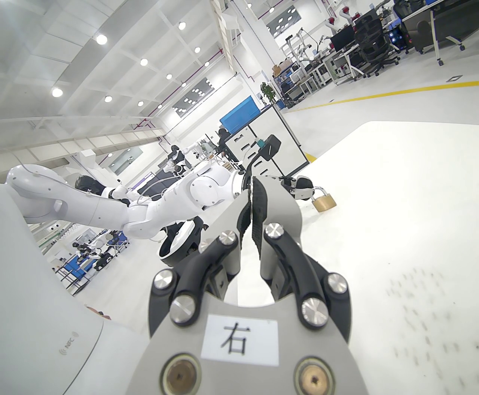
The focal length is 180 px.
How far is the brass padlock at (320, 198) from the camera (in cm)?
40.7
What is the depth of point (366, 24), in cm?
325.5
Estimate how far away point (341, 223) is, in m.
0.352
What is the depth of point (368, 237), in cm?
29.1
